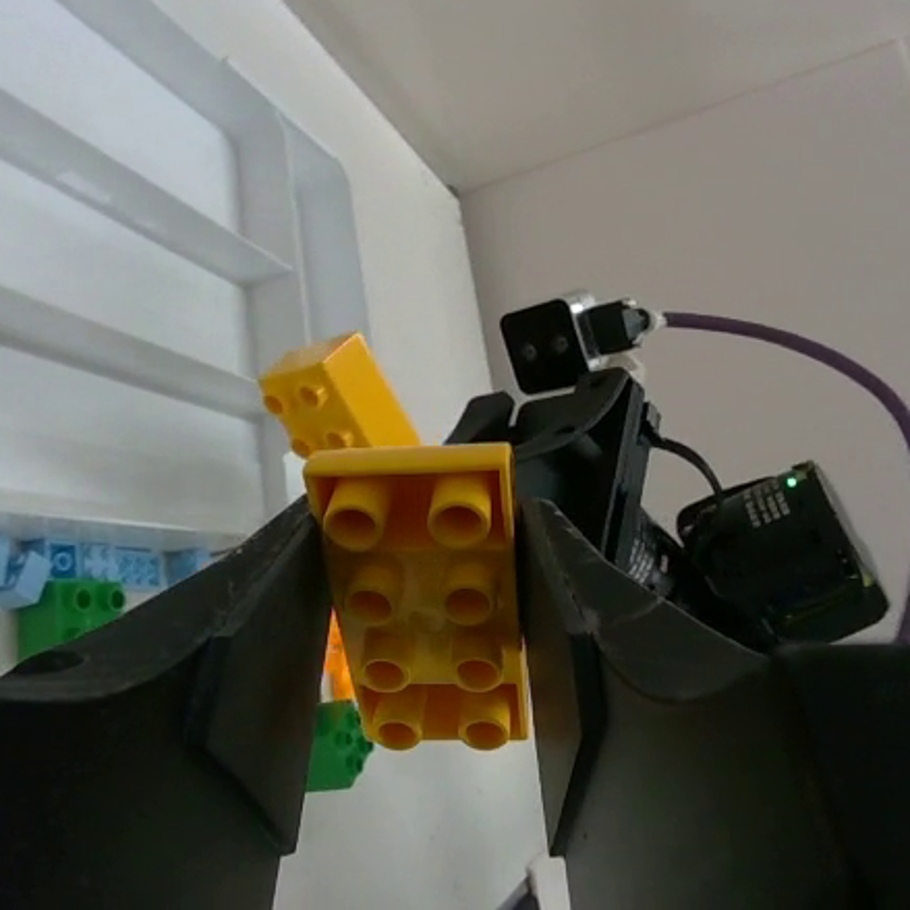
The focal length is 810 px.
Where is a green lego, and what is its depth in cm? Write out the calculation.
Location: (338, 749)
Edges: (337, 787), (346, 701)
Size in the image = sqrt((346 - 337)^2 + (787 - 701)^2) = 86 px
Physical size ≈ 4.2 cm
Distance = focal length * physical size / size in the image = 810 * 4.2 / 86 = 39.6 cm
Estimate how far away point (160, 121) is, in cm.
42.8
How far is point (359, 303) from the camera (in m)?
0.523
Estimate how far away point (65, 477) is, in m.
0.316
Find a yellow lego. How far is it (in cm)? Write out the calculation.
Location: (417, 517)
Edges: (336, 604), (516, 593)
Size in the image = sqrt((516 - 336)^2 + (604 - 593)^2) = 180 px
Physical size ≈ 3.0 cm
Distance = focal length * physical size / size in the image = 810 * 3.0 / 180 = 13.5 cm
